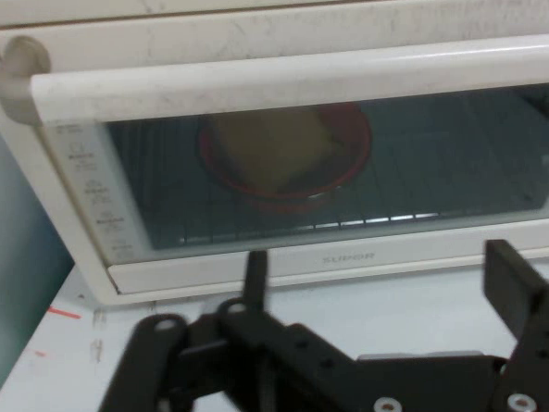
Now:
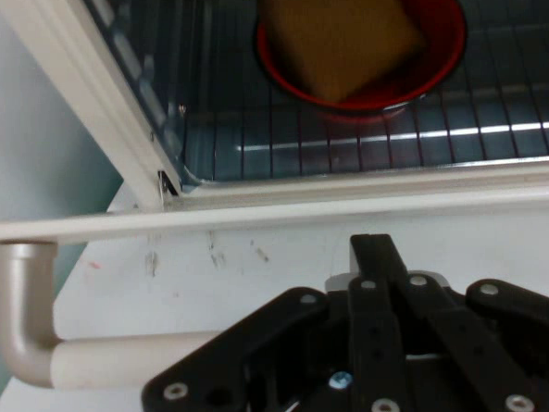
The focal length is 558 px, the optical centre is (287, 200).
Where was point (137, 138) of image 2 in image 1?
[95, 225]
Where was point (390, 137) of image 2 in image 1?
[315, 224]
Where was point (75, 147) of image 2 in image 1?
[16, 247]
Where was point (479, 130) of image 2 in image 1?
[388, 217]
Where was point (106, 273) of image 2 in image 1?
[52, 361]
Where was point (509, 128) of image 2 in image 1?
[413, 214]
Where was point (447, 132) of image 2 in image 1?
[363, 219]
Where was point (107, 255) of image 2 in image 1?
[53, 344]
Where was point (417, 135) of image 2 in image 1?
[338, 222]
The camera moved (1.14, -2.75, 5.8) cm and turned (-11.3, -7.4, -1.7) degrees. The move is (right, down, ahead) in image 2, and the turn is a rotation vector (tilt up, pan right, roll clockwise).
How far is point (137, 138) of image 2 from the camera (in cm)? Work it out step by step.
In image 1: (95, 225)
Lens distortion: small
Without the rotation = (95, 225) rotated by (11.3, 7.4, 1.7) degrees = (172, 111)
Disparity in x = 172 - 137 = 35 px
Pixels from centre = 172 - 287 = -115 px
Depth = (focal length × move right - pixels from centre × move ahead) / disparity = (558 × 1.14 - (-115) × 5.8) / 35 = (636.12 - (-667)) / 35 = 1303.12 / 35 = 37.2 cm
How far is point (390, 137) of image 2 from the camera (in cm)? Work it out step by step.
In image 1: (315, 224)
Lens distortion: small
Without the rotation = (315, 224) rotated by (11.3, 7.4, 1.7) degrees = (390, 115)
Disparity in y = 115 - 137 = -22 px
Pixels from centre = 115 - 200 = -85 px
Depth = (focal length × move down - pixels from centre × move ahead) / disparity = (558 × (-2.75) - (-85) × 5.8) / (-22) = (-1534.5 - (-493)) / (-22) = -1041.5 / (-22) = 47.3 cm
